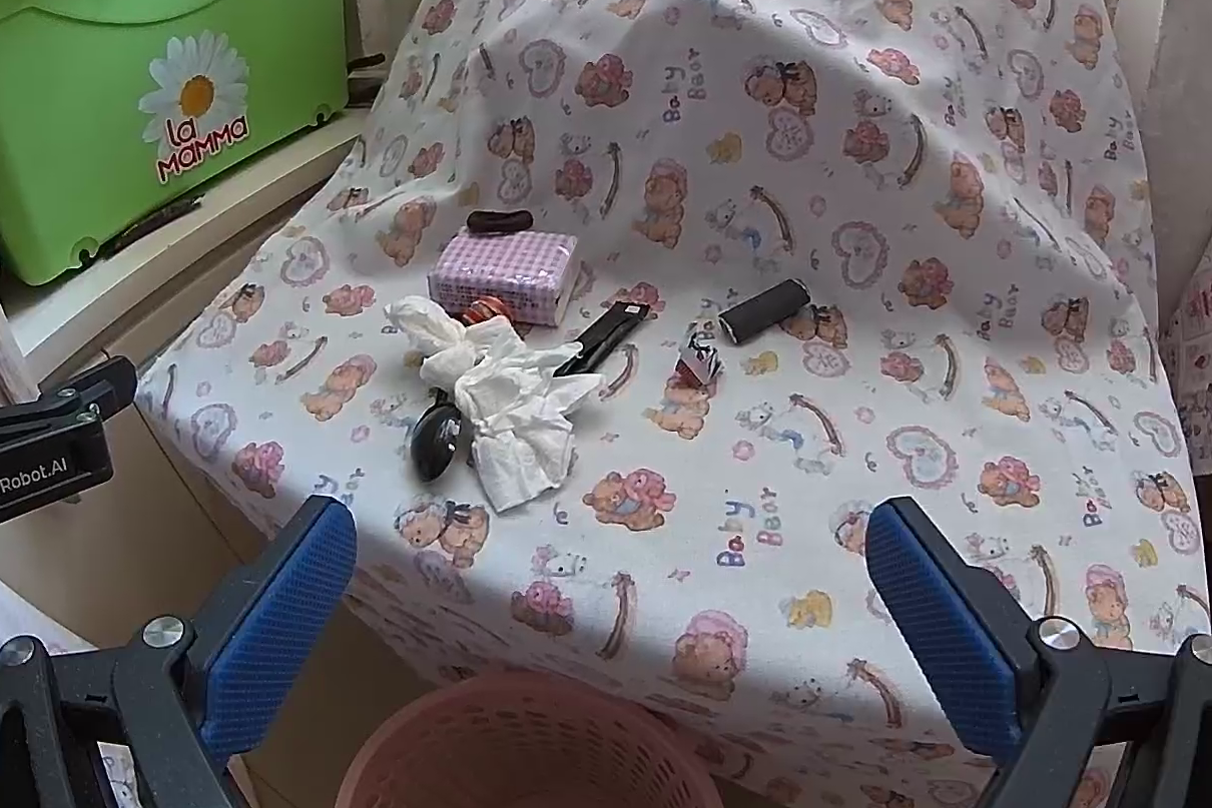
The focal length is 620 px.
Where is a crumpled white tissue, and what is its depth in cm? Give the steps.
Pixel: (512, 395)
Edges: (457, 406), (573, 342)
Size in the image = sqrt((573 - 457)^2 + (406 - 342)^2) = 132 px
Real size: about 5.9 cm
Depth = focal length * real size / size in the image = 620 * 5.9 / 132 = 27.7 cm
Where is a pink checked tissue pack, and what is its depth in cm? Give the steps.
Pixel: (504, 270)
Edges: (432, 269), (572, 281)
Size in the image = sqrt((572 - 432)^2 + (281 - 269)^2) = 141 px
Real size: about 7.6 cm
Depth = focal length * real size / size in the image = 620 * 7.6 / 141 = 33.4 cm
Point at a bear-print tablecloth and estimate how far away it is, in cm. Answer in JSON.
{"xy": [813, 469], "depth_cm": 24.2}
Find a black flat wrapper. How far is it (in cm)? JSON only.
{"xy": [613, 335], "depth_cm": 30.8}
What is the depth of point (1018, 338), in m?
0.30
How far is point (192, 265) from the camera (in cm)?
40.6
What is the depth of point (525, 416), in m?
0.25
